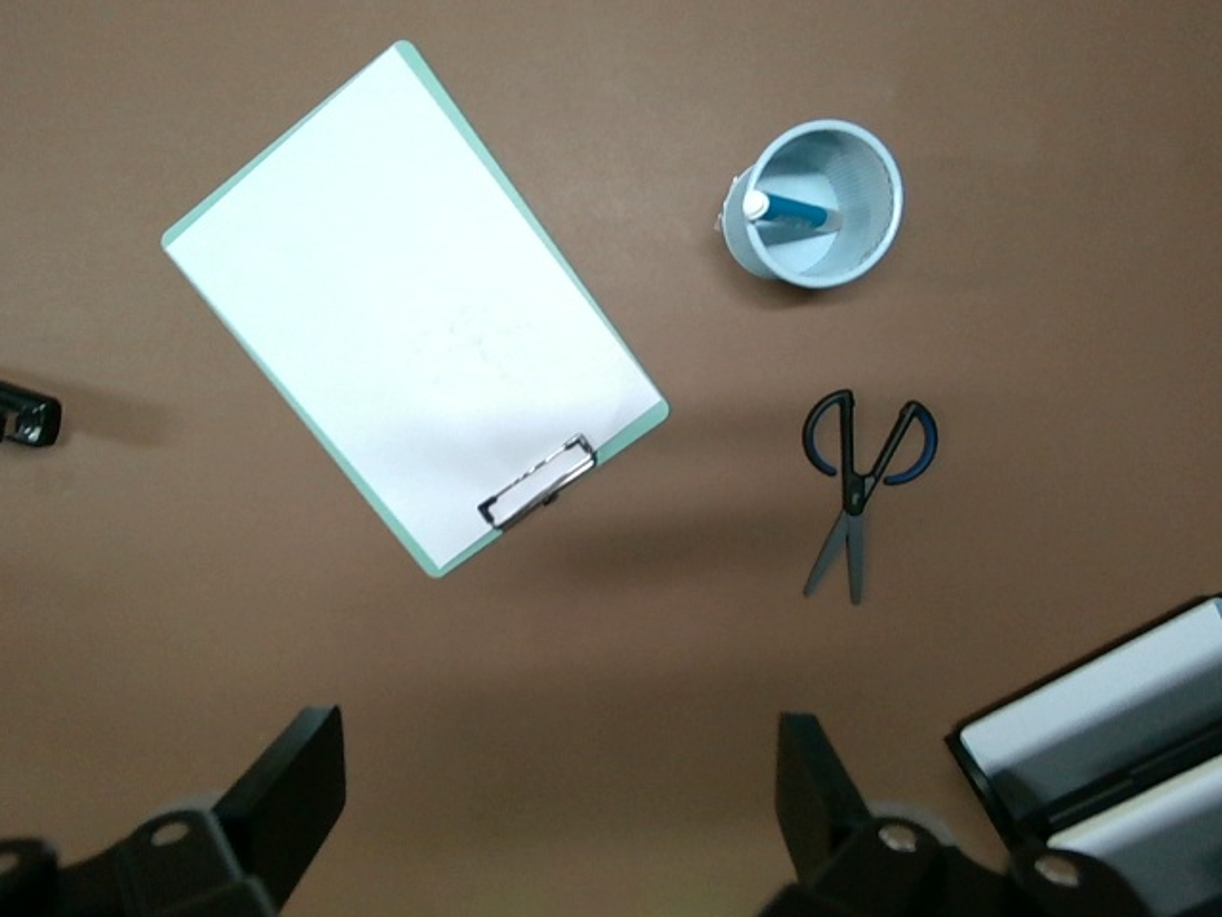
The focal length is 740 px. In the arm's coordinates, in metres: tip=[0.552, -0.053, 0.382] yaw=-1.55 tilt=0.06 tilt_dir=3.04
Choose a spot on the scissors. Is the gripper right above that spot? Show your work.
Scissors: at (860, 486)
Going straight down, the gripper lands at: (599, 450)
Gap right in the picture ≈ 0.191 m
Gap up in the picture ≈ -0.029 m
Picture right, in the arm's axes = (cos(yaw), sin(yaw)) = (cos(-1.55), sin(-1.55)) = (0.021, -1.000)
Picture up, in the arm's axes = (-sin(yaw), cos(yaw)) = (1.000, 0.021)
Move = gap right × picture right + gap up × picture up = 0.191 × (0.021, -1.000) + (-0.029) × (1.000, 0.021) = (-0.025, -0.192) m
New position = tip + move = (0.552, -0.053) + (-0.025, -0.192) = (0.527, -0.245) m
Length of the move = √((-0.025)² + (-0.192)²) = 0.194 m
Lined up (within 0.02 m)? 0.194 ≥ 0.02, so no
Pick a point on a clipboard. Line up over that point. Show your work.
Clipboard: at (375, 262)
Going straight down, the gripper lands at: (599, 450)
Gap right in the picture ≈ -0.154 m
Gap up in the picture ≈ 0.134 m
Picture right, in the arm's axes = (cos(yaw), sin(yaw)) = (cos(-1.55), sin(-1.55)) = (0.021, -1.000)
Picture up, in the arm's axes = (-sin(yaw), cos(yaw)) = (1.000, 0.021)
Move = gap right × picture right + gap up × picture up = -0.154 × (0.021, -1.000) + 0.134 × (1.000, 0.021) = (0.131, 0.157) m
New position = tip + move = (0.552, -0.053) + (0.131, 0.157) = (0.683, 0.104) m
Length of the move = √(0.131² + 0.157²) = 0.204 m
Lined up to begin with (within 0.02 m)? 0.204 ≥ 0.02, so no
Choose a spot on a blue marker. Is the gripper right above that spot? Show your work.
Blue marker: at (760, 205)
Going straight down, the gripper lands at: (599, 450)
Gap right in the picture ≈ 0.090 m
Gap up in the picture ≈ 0.151 m
Picture right, in the arm's axes = (cos(yaw), sin(yaw)) = (cos(-1.55), sin(-1.55)) = (0.021, -1.000)
Picture up, in the arm's axes = (-sin(yaw), cos(yaw)) = (1.000, 0.021)
Move = gap right × picture right + gap up × picture up = 0.090 × (0.021, -1.000) + 0.151 × (1.000, 0.021) = (0.153, -0.087) m
New position = tip + move = (0.552, -0.053) + (0.153, -0.087) = (0.705, -0.140) m
Length of the move = √(0.153² + (-0.087)²) = 0.176 m
Lined up (within 0.02 m)? 0.176 ≥ 0.02, so no
